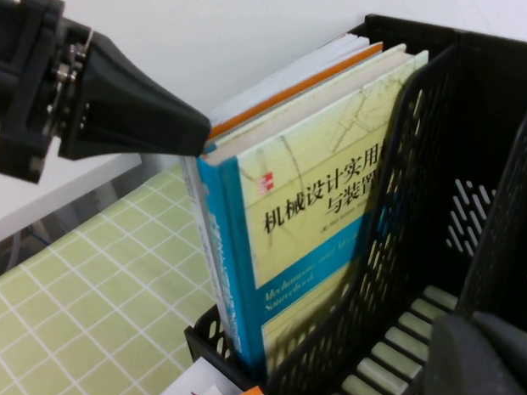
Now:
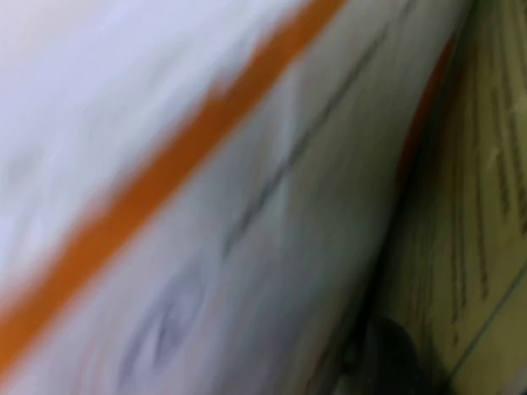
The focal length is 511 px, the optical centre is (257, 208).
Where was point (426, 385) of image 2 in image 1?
on the gripper
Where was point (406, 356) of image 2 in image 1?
on the gripper
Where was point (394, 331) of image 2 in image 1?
on the gripper
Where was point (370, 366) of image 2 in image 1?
on the gripper
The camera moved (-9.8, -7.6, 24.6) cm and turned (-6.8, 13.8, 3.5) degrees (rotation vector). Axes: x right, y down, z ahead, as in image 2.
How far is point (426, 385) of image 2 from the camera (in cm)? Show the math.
In image 1: it moves with the camera, so can't triangulate
Estimated depth ≈ 8.2 cm
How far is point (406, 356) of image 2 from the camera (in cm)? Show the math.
In image 1: it moves with the camera, so can't triangulate
Estimated depth ≈ 9.1 cm
